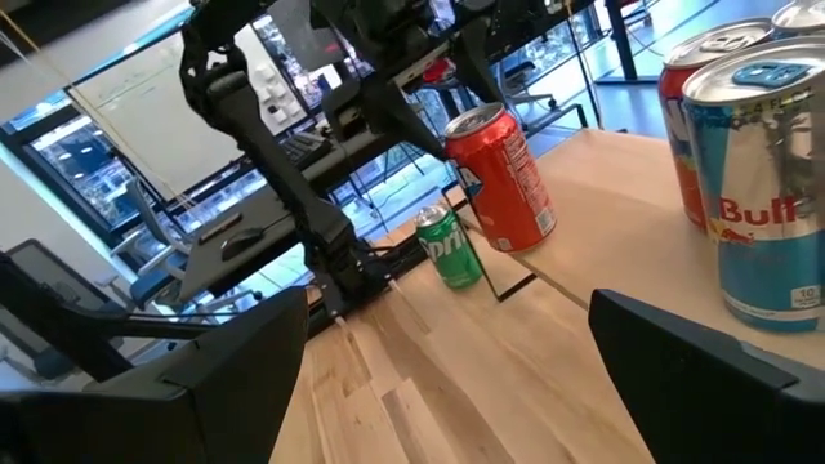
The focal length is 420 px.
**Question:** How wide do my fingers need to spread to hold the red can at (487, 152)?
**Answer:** 5.9 cm

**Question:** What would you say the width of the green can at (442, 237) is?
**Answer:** 6.0 cm

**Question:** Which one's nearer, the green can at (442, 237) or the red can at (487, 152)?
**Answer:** the red can

